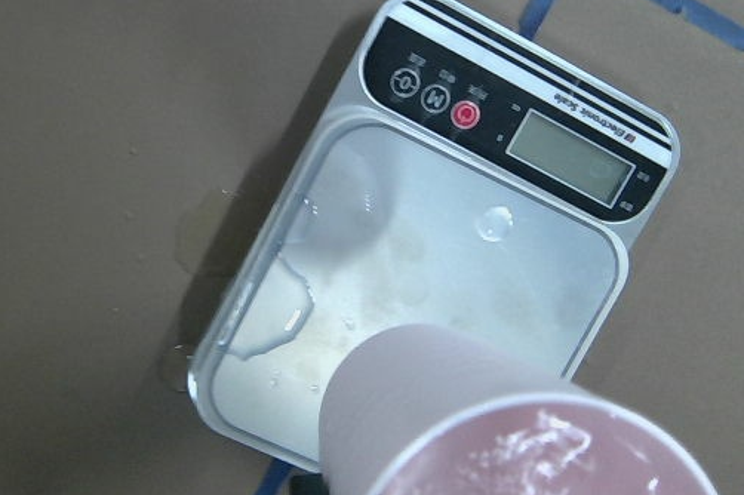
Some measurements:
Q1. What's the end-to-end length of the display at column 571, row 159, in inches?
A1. 2.0 in.

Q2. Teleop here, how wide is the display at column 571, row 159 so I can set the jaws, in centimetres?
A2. 2.1 cm.

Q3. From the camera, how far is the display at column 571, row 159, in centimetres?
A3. 29.3 cm.

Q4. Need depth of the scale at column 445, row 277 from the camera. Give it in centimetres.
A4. 28.3 cm.

